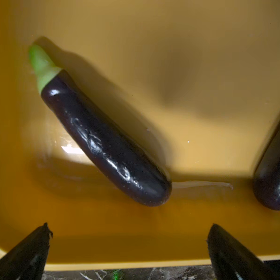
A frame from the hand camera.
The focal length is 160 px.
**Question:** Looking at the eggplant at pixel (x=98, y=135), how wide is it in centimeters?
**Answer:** 3.1

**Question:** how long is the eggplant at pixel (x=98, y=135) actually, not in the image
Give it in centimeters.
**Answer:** 14.7

